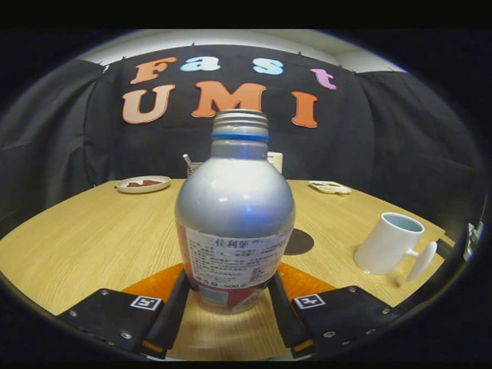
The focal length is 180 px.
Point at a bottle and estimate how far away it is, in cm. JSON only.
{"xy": [234, 204], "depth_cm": 7.6}
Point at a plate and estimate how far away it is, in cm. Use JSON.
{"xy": [145, 189], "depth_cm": 52.0}
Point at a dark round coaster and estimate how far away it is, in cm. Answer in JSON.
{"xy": [301, 242], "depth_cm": 24.4}
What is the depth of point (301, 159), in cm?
69.5
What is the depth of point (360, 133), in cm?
60.1
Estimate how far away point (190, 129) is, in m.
0.686
